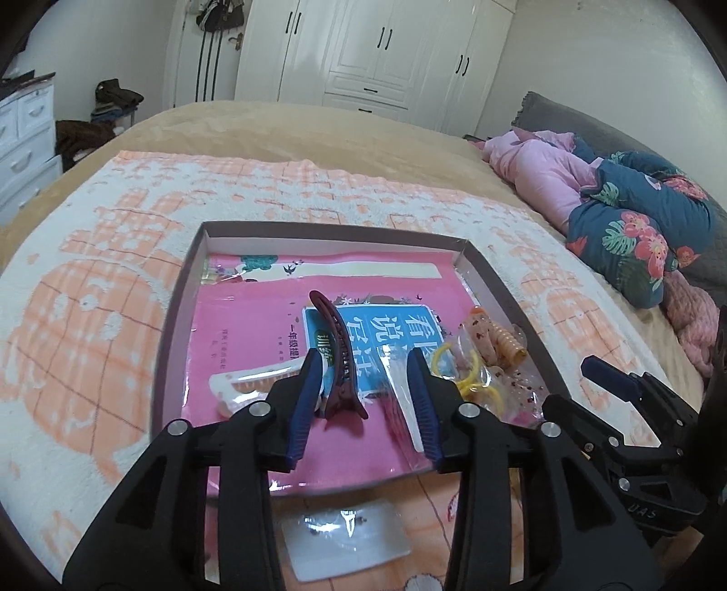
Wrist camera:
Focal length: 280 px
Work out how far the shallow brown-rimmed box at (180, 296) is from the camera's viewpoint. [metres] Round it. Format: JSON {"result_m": 0.18}
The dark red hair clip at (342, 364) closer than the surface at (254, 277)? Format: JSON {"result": true}
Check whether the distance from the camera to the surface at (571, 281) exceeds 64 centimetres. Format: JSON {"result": false}
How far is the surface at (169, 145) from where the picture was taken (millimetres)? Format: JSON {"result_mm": 477}
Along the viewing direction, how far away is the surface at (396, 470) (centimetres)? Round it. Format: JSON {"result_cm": 15}
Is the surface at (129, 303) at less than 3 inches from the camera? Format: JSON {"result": false}
